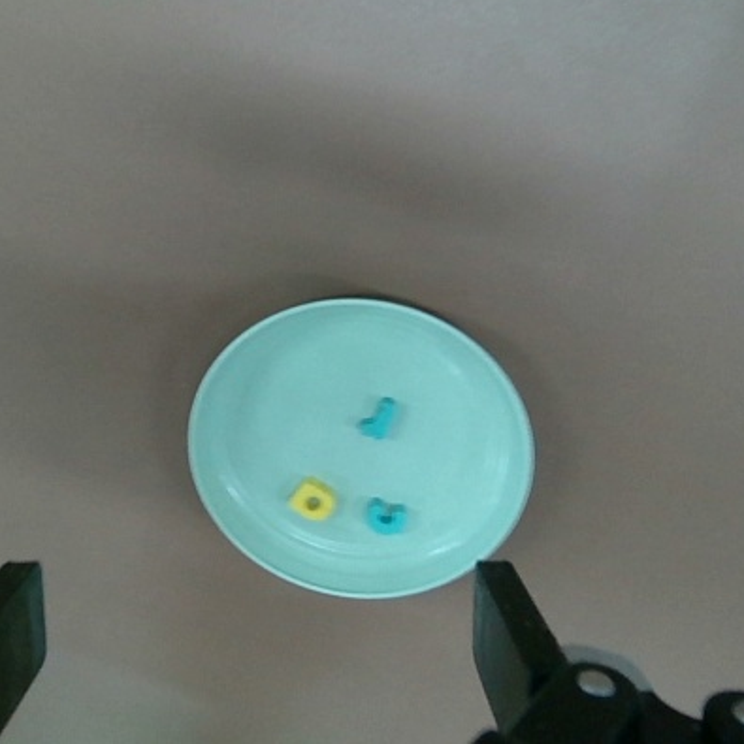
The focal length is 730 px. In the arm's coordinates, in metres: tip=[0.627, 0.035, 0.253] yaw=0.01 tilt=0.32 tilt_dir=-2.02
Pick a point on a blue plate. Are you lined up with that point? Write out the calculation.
Blue plate: pixel (362, 452)
Going straight down, the gripper lands at: (354, 242)
Error right in the picture ≈ 0.006 m
Error up in the picture ≈ -0.131 m
Picture right, in the arm's axes = (cos(yaw), sin(yaw)) = (cos(0.01), sin(0.01)) = (1.000, 0.010)
Picture up, in the arm's axes = (-sin(yaw), cos(yaw)) = (-0.010, 1.000)
Move = error right · picture right + error up · picture up = 0.006 · (1.000, 0.010) + (-0.131) · (-0.010, 1.000) = (0.007, -0.131) m
Target = tip + move = (0.627, 0.035) + (0.007, -0.131) = (0.634, -0.096) m
Distance to move = √(0.007² + (-0.131)²) = 0.131 m
Lined up (within 0.02 m)? 0.131 ≥ 0.02, so no
